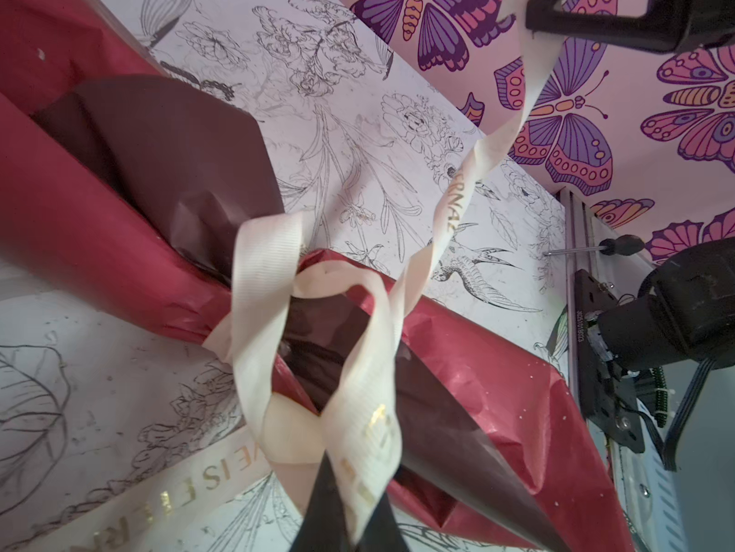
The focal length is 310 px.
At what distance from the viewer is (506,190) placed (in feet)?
1.501

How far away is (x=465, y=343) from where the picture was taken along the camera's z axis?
0.190 metres

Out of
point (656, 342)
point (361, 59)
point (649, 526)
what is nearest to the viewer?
point (649, 526)

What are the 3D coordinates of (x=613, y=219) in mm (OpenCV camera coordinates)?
(437, -96, 582)

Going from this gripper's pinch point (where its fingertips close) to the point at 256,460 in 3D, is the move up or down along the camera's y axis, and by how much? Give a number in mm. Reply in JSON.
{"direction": "down", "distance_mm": 39}

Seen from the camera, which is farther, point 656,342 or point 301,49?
point 301,49

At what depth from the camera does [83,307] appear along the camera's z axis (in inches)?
5.82

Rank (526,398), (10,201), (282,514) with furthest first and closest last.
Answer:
1. (526,398)
2. (282,514)
3. (10,201)

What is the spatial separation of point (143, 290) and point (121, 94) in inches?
3.00

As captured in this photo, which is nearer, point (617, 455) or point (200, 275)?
point (200, 275)

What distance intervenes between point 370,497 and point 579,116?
618mm

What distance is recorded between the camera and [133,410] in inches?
5.55

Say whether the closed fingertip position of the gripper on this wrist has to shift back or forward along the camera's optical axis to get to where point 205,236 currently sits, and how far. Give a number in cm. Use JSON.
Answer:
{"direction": "forward", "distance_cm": 4.2}

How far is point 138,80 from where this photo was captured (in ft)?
0.401

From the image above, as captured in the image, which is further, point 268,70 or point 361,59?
point 361,59

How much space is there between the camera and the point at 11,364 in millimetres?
126

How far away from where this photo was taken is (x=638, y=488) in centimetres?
29.1

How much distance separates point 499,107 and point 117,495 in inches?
25.15

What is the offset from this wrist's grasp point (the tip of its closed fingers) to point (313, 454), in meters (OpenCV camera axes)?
(-0.012, 0.009, 0.013)

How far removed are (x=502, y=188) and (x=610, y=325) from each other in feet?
0.683

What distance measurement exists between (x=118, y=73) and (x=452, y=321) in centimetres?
20.1

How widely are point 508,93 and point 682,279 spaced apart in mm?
372

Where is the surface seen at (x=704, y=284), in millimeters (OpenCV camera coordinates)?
(278, 6, 276)

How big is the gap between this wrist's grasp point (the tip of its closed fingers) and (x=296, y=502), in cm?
4.0

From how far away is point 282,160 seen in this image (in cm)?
26.1

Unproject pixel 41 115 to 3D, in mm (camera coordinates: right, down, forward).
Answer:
(-135, -62, 118)

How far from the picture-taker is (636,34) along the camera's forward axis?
0.168 meters
